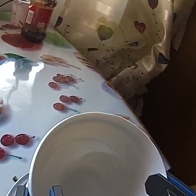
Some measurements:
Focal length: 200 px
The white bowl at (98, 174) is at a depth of 0.16 m.
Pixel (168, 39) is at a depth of 0.61 m.
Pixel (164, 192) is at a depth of 0.14 m.
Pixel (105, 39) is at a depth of 0.62 m.
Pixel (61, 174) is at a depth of 0.14 m.
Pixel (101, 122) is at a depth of 0.16 m.
